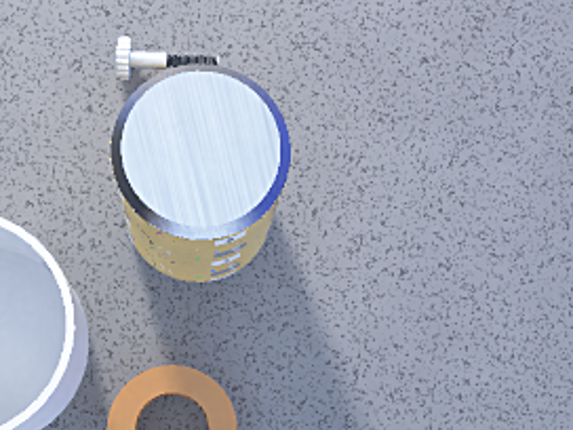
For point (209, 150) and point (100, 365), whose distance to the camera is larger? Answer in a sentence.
Between point (209, 150) and point (100, 365), the one lying at greater depth is point (100, 365).
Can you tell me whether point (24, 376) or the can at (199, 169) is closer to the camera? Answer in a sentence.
Looking at point (24, 376) and the can at (199, 169), the camera sits closer to the can at (199, 169).
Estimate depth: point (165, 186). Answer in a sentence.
The distance between the lens and point (165, 186) is 474 mm.
